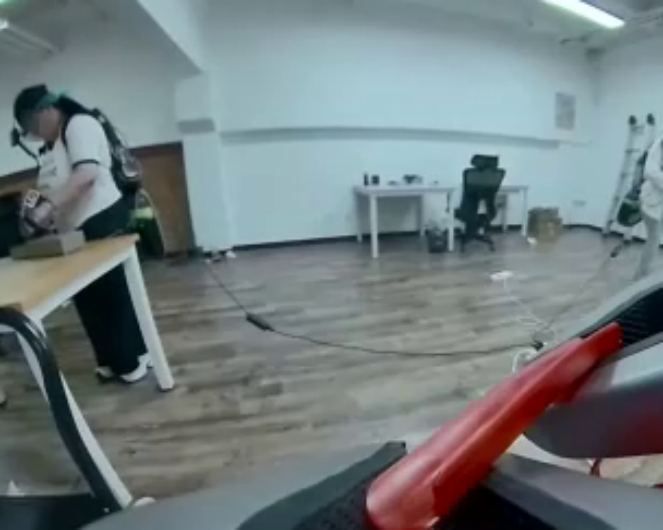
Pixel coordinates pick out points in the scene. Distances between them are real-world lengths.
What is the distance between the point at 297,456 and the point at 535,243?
4.061m

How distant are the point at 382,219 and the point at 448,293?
213.7 centimetres

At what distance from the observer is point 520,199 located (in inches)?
176.67

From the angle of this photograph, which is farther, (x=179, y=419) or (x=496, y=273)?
(x=496, y=273)

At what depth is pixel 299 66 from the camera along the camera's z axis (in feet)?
12.199

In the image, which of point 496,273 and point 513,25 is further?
point 513,25

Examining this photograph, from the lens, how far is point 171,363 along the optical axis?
1848 mm

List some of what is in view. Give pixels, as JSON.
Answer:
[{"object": "red handle", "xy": [496, 422]}, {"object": "person", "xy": [68, 193]}]

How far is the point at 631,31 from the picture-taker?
9.093ft

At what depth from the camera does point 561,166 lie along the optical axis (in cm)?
435.1

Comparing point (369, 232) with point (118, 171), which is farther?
point (369, 232)

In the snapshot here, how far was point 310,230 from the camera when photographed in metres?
4.378

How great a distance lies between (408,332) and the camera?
6.352 feet

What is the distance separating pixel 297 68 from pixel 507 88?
112.07 inches

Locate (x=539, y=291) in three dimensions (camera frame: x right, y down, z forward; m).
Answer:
(1.691, 0.209, 2.344)

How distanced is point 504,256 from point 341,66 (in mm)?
3004

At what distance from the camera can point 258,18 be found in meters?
3.502

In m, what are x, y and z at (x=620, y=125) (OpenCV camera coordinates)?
(4.204, -2.228, 3.573)
